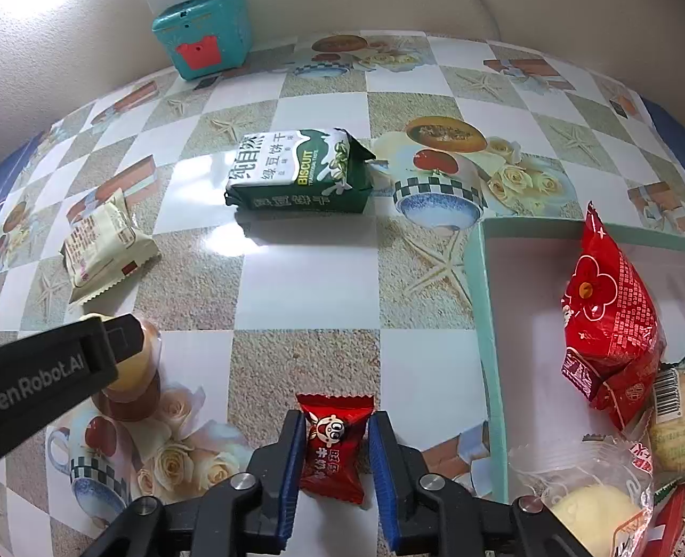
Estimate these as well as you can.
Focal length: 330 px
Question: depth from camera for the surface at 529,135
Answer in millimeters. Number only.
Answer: 196

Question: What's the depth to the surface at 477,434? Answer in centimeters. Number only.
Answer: 11.6

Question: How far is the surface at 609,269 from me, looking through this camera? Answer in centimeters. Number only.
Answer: 10.6

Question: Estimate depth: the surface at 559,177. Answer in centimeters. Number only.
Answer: 17.7

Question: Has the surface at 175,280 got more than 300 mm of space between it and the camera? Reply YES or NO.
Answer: NO

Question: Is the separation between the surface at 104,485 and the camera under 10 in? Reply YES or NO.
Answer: YES

